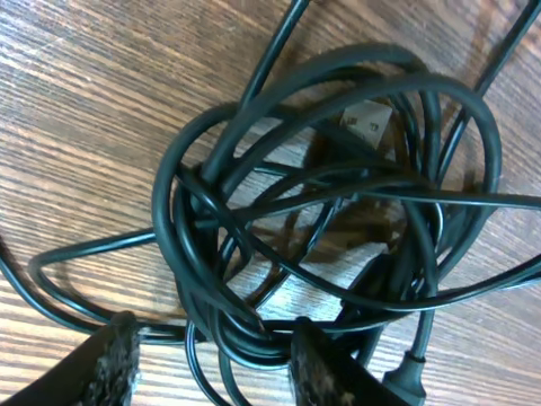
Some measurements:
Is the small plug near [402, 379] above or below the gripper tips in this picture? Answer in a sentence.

In the picture, the small plug near [402, 379] is below the gripper tips.

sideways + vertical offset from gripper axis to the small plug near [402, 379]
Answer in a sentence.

To line the gripper up with the small plug near [402, 379] in its own frame, it should move 2.5 in to the right and 1.5 in down.

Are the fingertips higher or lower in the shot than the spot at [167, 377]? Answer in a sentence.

In the shot, the fingertips appear higher than the spot at [167, 377].

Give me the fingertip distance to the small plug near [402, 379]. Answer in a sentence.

From the end effector fingertips to the small plug near [402, 379] it is 3.0 in.

